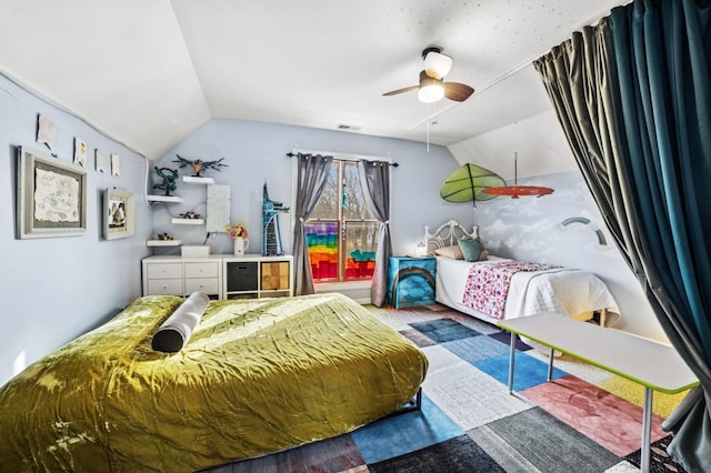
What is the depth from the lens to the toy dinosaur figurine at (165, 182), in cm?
355.9
